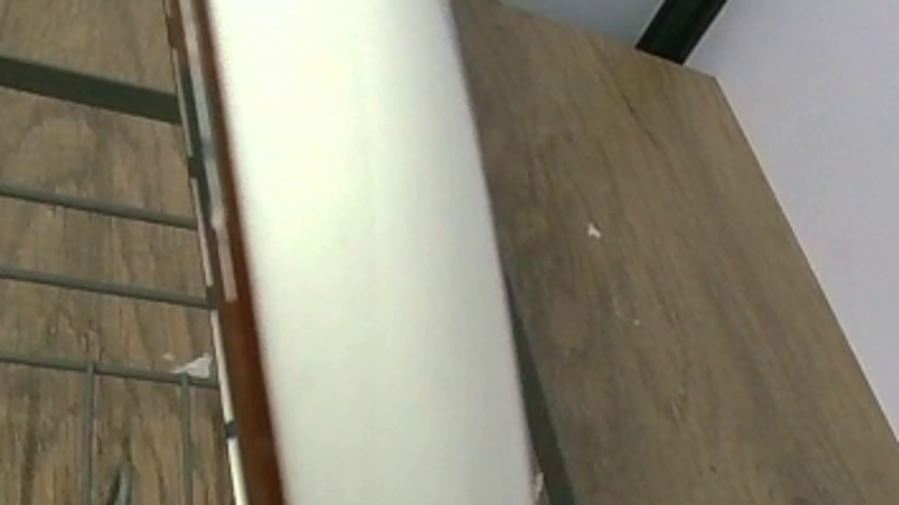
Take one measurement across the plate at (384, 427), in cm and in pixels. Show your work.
True size: about 1.6 cm
Opposite edges: (235, 416), (517, 376)
Size in the image = sqrt((517 - 235)^2 + (416 - 376)^2) = 285 px
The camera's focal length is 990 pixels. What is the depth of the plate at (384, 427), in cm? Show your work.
Distance = focal length * true size / size in the image = 990 * 1.6 / 285 = 5.6 cm
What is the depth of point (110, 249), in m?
0.38
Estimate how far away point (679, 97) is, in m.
0.68
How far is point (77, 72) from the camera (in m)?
0.43
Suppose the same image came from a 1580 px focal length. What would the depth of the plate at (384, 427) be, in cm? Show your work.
Distance = focal length * true size / size in the image = 1580 * 1.6 / 285 = 8.9 cm
